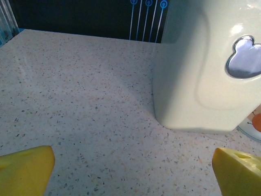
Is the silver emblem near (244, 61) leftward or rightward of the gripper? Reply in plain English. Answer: I'd say right.
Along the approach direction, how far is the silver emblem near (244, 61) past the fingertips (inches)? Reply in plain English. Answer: Around 2.8 inches to go.
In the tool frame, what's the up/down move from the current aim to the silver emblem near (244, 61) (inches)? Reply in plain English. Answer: Around 1.5 inches up, I think.
